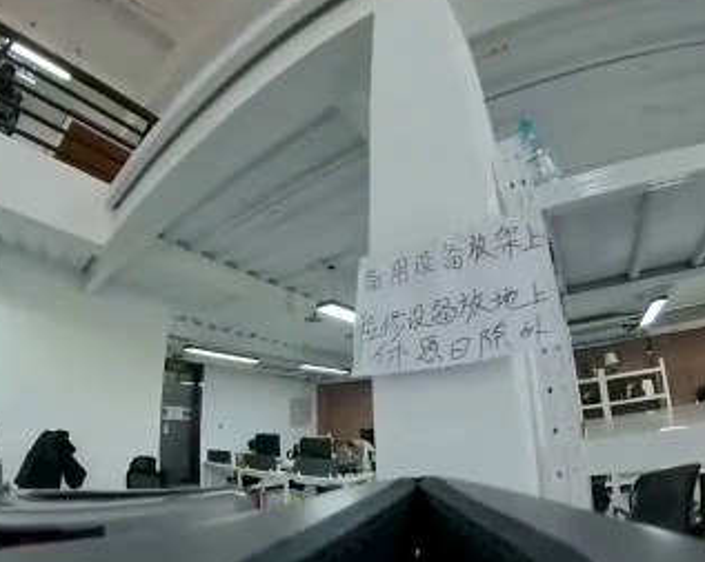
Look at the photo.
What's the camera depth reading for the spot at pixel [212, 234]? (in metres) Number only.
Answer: 2.61
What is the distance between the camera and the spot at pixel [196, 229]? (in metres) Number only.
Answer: 2.55
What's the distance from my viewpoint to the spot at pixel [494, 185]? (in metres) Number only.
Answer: 0.51
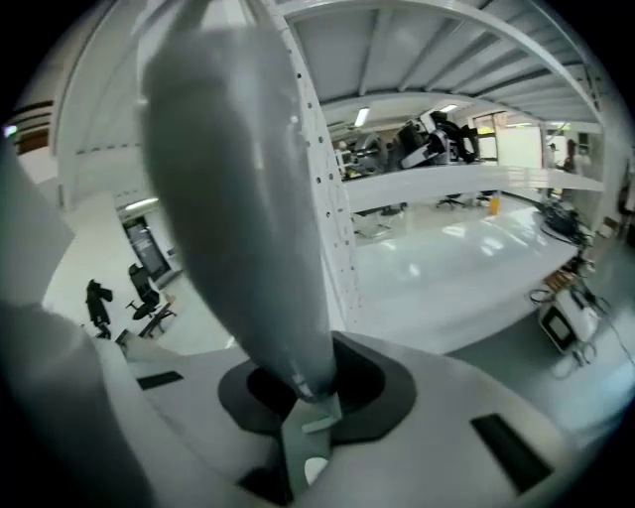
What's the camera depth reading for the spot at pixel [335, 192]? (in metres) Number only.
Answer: 0.24
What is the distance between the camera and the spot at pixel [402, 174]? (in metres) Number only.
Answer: 0.21
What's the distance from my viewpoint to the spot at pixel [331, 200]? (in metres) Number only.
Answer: 0.24
